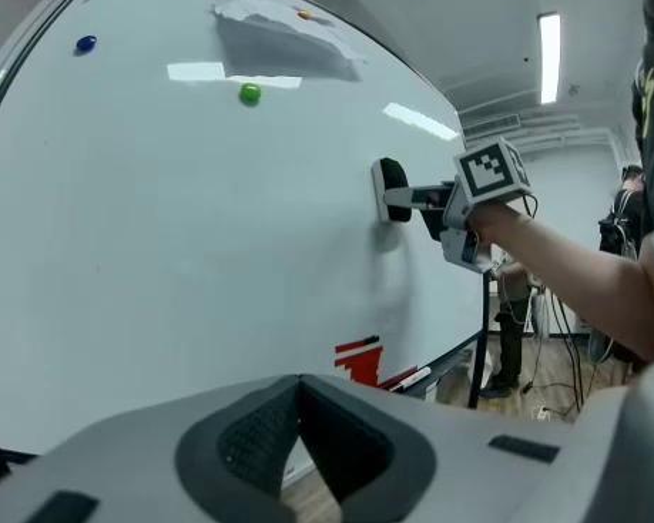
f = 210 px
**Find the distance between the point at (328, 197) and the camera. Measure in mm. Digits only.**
309

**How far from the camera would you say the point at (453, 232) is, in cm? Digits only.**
28.3

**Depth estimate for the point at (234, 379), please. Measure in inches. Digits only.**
8.1

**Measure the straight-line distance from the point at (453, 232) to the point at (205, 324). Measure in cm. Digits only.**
33.2

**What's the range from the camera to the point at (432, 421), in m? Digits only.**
0.064

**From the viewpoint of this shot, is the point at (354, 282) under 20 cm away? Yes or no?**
no

